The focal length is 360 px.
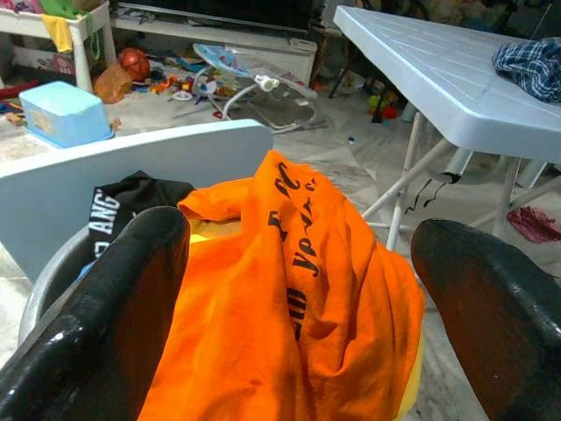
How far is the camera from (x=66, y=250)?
36.2cm

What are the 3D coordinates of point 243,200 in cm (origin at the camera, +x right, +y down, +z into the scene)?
(-3.2, -0.7, 28.6)

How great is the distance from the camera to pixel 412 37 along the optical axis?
0.759 metres

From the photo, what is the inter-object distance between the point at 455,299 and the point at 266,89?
1.701m

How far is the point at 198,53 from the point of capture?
161.2 centimetres

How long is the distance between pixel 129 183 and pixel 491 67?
2.079ft

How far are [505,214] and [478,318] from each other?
1.157 meters

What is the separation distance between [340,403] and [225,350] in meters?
0.084

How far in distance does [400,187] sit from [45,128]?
141.8 cm

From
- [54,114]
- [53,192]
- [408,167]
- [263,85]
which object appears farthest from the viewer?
[263,85]

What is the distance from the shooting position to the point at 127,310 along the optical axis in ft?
0.203

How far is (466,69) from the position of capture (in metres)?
0.587

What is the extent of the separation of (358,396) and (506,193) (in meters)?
1.008

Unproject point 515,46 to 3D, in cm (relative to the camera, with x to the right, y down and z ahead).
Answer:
(38.6, -27.0, 59.4)

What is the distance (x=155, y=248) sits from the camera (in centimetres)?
7.7

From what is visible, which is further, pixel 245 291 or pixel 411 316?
pixel 411 316

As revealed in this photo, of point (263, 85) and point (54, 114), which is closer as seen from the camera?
point (54, 114)

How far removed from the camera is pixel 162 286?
0.080 meters

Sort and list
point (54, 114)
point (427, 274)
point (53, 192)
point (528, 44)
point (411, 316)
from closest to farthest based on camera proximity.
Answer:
point (427, 274) < point (411, 316) < point (53, 192) < point (528, 44) < point (54, 114)

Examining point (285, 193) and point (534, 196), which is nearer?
point (285, 193)

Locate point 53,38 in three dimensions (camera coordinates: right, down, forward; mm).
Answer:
(-998, -744, 1555)

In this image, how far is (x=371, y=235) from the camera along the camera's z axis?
34.7cm

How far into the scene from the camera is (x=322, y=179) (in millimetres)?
364
